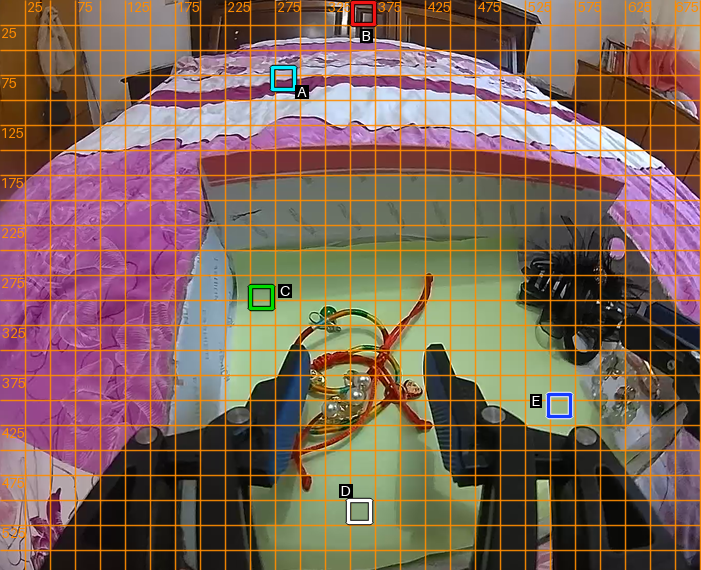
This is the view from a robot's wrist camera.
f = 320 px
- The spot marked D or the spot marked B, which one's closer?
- the spot marked D
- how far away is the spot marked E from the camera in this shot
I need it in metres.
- 0.139m
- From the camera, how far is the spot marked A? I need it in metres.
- 0.710m
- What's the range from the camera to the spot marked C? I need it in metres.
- 0.183m
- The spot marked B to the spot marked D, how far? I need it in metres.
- 1.870m
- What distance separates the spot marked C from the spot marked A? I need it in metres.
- 0.778m
